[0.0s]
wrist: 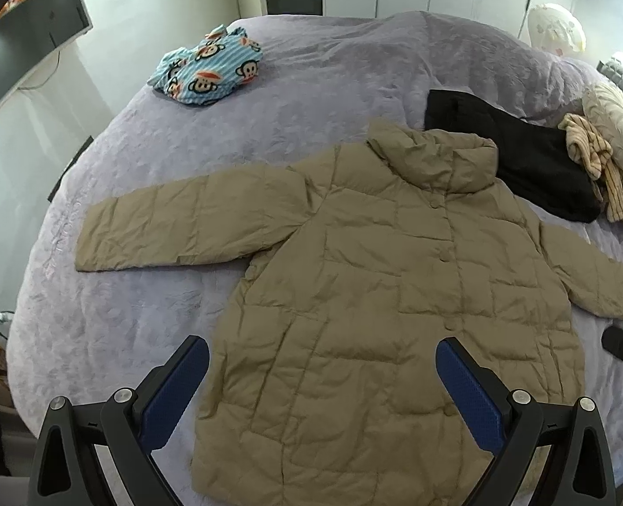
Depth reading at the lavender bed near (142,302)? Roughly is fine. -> 34 centimetres
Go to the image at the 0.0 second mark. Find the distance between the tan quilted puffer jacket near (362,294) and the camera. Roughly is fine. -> 32 centimetres
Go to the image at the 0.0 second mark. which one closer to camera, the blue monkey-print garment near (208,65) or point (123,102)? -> the blue monkey-print garment near (208,65)
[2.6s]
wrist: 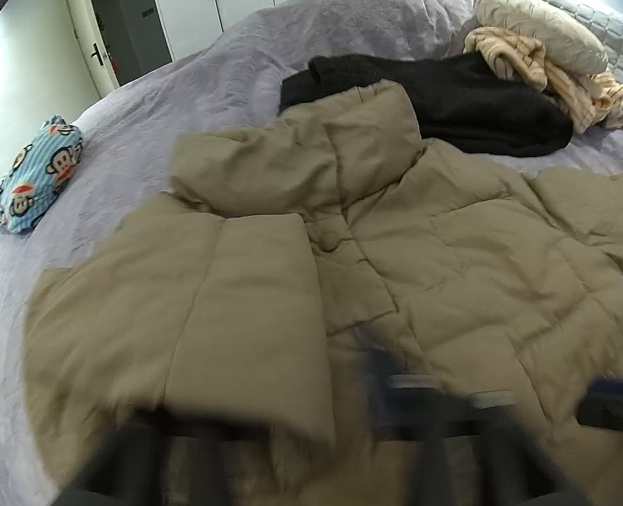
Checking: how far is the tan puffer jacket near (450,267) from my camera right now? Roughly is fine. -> 17 centimetres
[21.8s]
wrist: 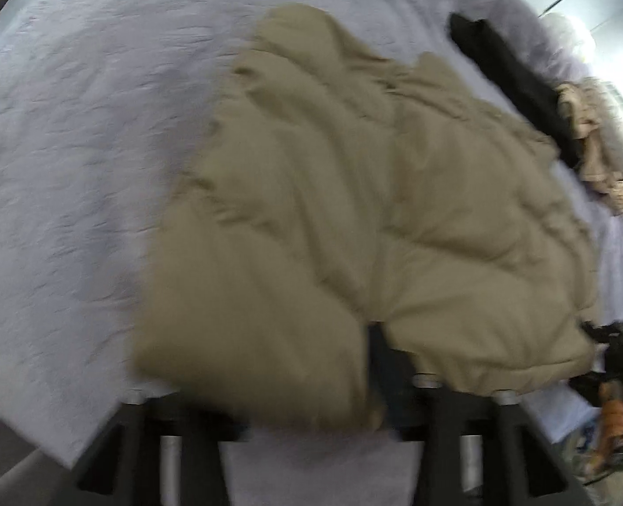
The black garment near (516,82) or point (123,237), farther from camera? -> the black garment near (516,82)
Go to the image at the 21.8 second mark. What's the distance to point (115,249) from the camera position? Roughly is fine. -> 13 centimetres
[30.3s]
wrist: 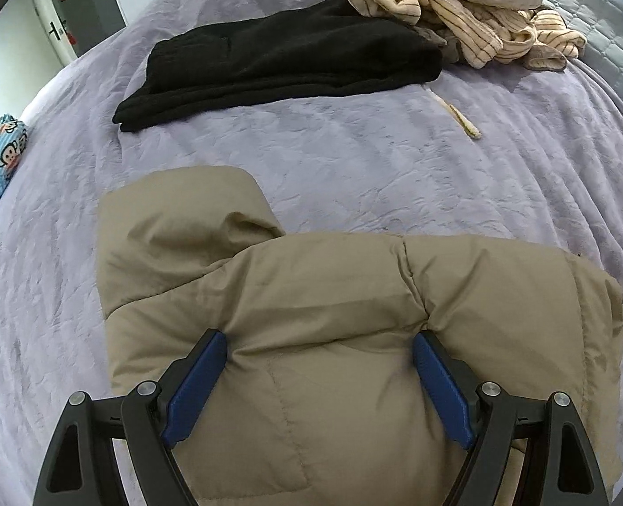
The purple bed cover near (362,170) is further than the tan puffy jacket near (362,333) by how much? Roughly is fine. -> 12 centimetres
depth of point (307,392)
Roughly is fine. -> 11 centimetres
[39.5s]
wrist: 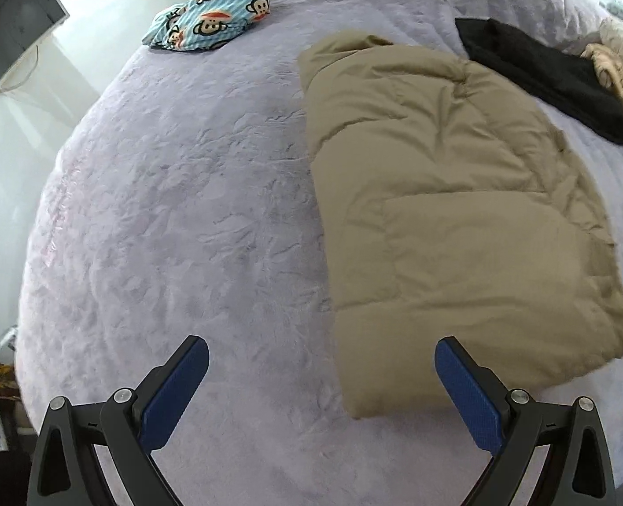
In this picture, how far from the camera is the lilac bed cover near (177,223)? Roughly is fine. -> 28 centimetres
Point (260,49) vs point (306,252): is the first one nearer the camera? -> no
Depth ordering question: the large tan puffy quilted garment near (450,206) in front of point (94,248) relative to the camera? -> yes
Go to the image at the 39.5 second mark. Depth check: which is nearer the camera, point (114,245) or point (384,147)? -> point (384,147)
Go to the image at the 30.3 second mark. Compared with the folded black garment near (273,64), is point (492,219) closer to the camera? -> yes
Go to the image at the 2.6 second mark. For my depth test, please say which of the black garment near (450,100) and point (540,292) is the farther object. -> the black garment near (450,100)
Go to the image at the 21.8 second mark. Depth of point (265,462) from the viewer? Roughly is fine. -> 13 centimetres
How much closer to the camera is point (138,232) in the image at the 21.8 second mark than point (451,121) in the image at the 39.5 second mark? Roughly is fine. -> 3 centimetres
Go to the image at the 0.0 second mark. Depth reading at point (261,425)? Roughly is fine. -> 24 centimetres
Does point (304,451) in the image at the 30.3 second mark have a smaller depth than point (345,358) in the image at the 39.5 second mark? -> yes
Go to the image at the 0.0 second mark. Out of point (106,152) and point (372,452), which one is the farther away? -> point (106,152)
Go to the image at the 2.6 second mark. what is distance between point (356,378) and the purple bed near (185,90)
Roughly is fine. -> 61 centimetres
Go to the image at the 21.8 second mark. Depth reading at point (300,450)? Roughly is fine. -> 13 centimetres
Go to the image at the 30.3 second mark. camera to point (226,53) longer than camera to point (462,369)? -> yes
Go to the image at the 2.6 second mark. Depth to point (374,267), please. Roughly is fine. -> 18 centimetres
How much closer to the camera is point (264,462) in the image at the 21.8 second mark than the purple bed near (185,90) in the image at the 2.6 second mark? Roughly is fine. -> 33 centimetres
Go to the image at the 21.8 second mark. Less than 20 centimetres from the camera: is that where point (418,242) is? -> yes
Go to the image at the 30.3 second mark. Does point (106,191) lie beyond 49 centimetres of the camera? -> no
